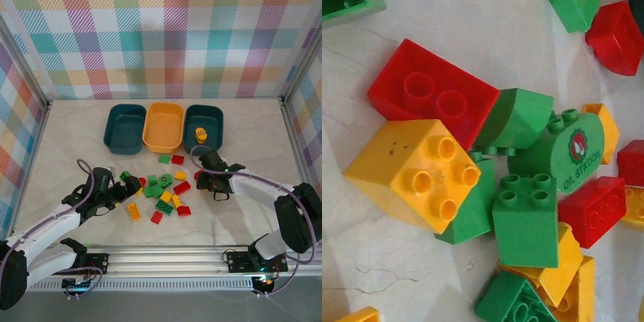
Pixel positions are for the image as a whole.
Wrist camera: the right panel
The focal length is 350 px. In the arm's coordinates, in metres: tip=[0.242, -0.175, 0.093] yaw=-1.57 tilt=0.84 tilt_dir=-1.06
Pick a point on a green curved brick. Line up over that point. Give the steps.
Green curved brick: at (574, 150)
Where the gripper would land: (338, 247)
Error right in the picture ≈ 0.128 m
Error up in the picture ≈ 0.039 m
Picture right, in the arm's axes = (cos(yaw), sin(yaw)) = (cos(-1.57), sin(-1.57)) = (0.001, -1.000)
Picture up, in the arm's axes = (-sin(yaw), cos(yaw)) = (1.000, 0.001)
Move = error right × picture right + error up × picture up = 0.128 × (0.001, -1.000) + 0.039 × (1.000, 0.001) = (0.039, -0.128) m
New position = tip + move = (0.242, -0.175) + (0.039, -0.128) = (0.281, -0.303) m
Length of the move = √(0.039² + (-0.128)²) = 0.134 m
Already lined up (within 0.02 m)? 0.134 ≥ 0.02, so no
